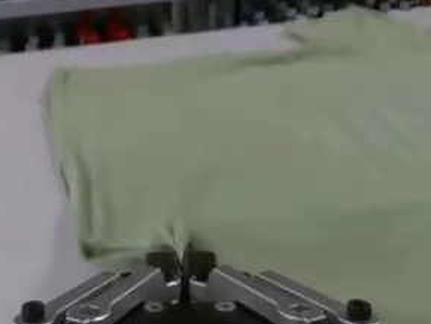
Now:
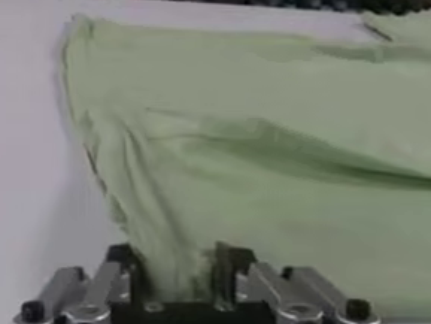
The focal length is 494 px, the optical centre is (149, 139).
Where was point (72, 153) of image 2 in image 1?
[57, 169]
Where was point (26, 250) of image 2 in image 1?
[31, 231]
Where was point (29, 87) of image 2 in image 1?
[25, 129]
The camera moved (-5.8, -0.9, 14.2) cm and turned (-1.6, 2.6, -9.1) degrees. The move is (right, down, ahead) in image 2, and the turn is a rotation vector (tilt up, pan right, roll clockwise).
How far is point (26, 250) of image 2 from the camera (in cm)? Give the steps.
Match in image 1: (31, 231)
Lens distortion: small
With the camera's turn undone = (31, 231) rotated by (1.6, -2.6, 9.1) degrees = (-4, 196)
Shift in y = 196 - 250 = -54 px
Pixels from centre = 196 - 139 = 57 px
Depth = (focal length * move down - pixels from centre * move ahead) / shift = (494 * (-0.9) - 57 * 14.2) / (-54) = (-444.6 - 809.4) / (-54) = -1254 / (-54) = 23.2 cm
